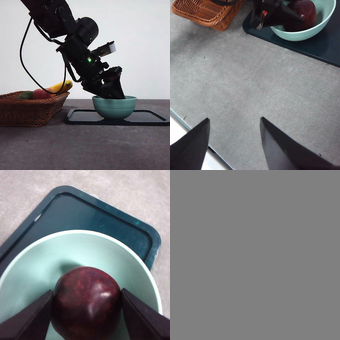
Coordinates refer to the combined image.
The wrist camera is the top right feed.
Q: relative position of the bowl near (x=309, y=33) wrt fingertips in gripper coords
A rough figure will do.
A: Right: 0.13 m / up: 0.05 m / forward: 0.19 m
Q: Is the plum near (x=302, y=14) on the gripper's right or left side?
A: Right
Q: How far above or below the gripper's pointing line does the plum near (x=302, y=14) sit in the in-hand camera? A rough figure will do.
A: Up: 0.09 m
